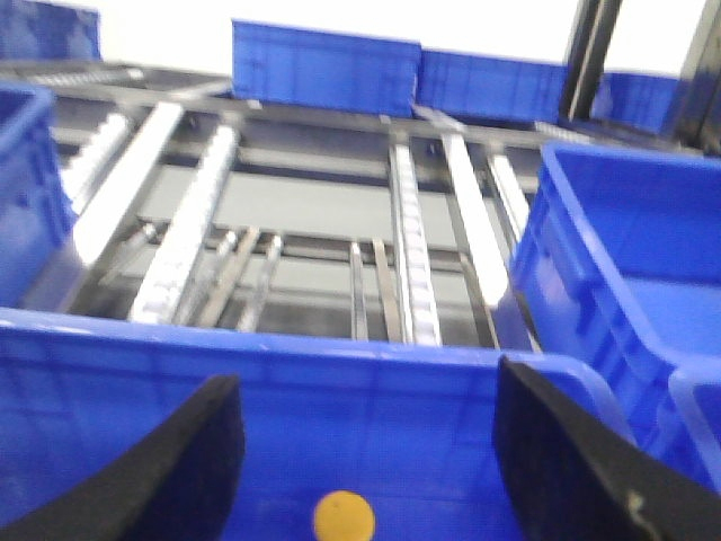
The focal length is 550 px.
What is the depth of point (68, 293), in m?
0.557
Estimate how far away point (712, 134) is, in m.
1.107
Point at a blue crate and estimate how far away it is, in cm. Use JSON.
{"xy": [294, 67], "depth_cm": 127.1}
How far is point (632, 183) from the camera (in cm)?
64.7
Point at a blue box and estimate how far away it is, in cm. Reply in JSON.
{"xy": [36, 214], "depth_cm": 56.7}
